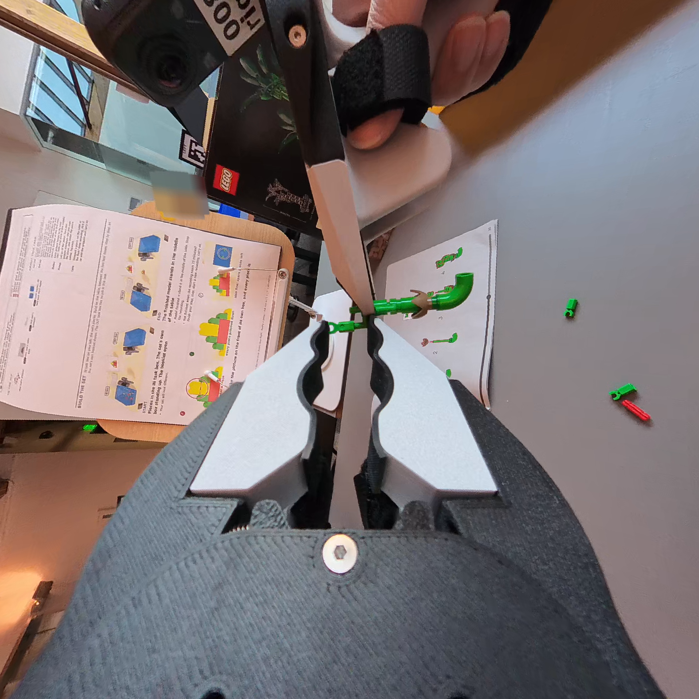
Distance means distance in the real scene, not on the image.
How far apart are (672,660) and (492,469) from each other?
9.58 inches

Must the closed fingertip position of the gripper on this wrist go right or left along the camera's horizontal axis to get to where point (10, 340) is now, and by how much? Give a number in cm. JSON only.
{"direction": "left", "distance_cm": 47.4}

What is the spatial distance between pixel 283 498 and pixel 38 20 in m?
3.51

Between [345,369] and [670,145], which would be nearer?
[670,145]

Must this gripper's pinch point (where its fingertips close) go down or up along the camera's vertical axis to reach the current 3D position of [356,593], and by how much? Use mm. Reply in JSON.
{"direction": "down", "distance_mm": 52}

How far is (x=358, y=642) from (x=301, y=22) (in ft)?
0.52

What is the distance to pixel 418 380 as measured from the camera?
0.311 feet

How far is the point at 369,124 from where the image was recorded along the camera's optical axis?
0.362ft

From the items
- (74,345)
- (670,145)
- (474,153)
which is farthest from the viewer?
(74,345)

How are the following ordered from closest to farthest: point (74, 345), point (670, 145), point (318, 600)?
point (318, 600) → point (670, 145) → point (74, 345)

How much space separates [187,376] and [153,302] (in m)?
0.11

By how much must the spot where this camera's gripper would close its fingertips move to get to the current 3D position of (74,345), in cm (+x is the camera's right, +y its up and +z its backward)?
(-37.1, -0.9, -24.3)

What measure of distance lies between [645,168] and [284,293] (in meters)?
0.39

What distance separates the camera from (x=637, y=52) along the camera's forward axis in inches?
8.89

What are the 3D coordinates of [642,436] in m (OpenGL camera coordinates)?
(0.195, -0.058, -0.195)

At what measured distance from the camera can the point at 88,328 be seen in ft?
1.30

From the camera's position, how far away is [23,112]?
111.91 inches

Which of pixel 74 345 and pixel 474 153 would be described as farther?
pixel 74 345

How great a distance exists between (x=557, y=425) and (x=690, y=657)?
0.14 m

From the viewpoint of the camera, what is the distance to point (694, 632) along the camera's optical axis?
0.547ft

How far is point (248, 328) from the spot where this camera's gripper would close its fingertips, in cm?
32.2

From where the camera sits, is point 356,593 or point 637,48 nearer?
point 356,593

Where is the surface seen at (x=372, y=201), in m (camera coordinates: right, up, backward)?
(0.010, 0.062, -0.123)

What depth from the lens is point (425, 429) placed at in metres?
0.08

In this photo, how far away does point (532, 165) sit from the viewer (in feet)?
0.93

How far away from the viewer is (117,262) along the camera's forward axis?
1.317 ft

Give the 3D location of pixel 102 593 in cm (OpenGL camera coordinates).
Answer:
(-4.1, -4.1, -4.9)
